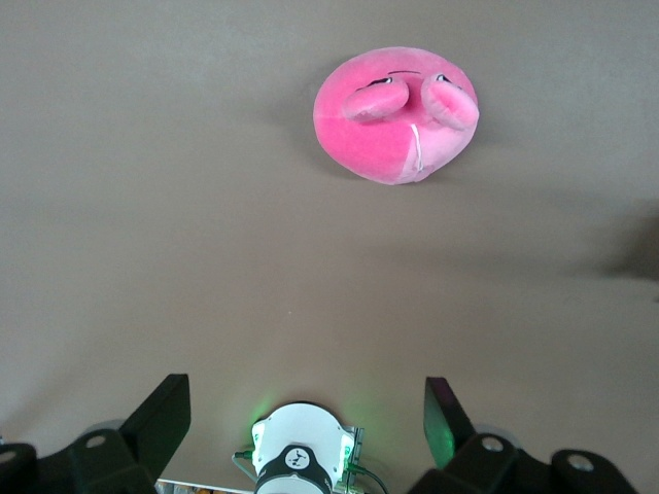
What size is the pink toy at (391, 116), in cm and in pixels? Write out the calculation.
True span ≈ 15.8 cm
Endpoints: (343, 165), (447, 61)
Apparent span = √((447 − 343)² + (165 − 61)²) = 147 px
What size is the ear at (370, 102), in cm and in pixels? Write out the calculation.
True span ≈ 5.9 cm
Endpoints: (345, 115), (406, 85)
Apparent span = √((406 − 345)² + (115 − 85)²) = 68 px
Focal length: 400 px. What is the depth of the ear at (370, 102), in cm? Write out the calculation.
Distance from the camera = focal length × true span / apparent span = 400 × 5.9 / 68 = 34.7 cm
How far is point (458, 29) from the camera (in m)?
0.478
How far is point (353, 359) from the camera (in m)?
0.656
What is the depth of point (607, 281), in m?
0.575
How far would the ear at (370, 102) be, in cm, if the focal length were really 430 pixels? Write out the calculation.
Distance from the camera = focal length × true span / apparent span = 430 × 5.9 / 68 = 37.3 cm
